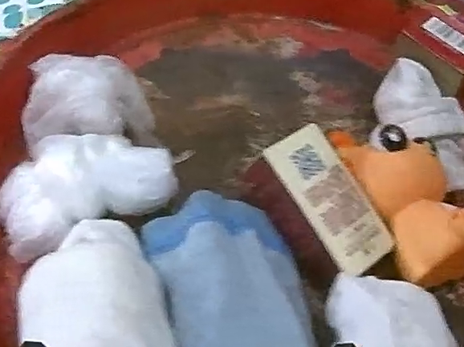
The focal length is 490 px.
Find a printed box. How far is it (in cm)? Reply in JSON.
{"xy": [329, 196], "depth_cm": 18.5}
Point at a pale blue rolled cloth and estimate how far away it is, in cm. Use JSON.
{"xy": [236, 304], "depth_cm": 15.6}
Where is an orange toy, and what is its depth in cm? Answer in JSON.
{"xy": [421, 207], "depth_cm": 18.2}
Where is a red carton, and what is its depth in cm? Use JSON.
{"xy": [449, 38], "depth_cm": 23.7}
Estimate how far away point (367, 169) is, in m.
0.19
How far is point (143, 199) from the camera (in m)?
0.19
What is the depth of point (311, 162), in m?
0.19
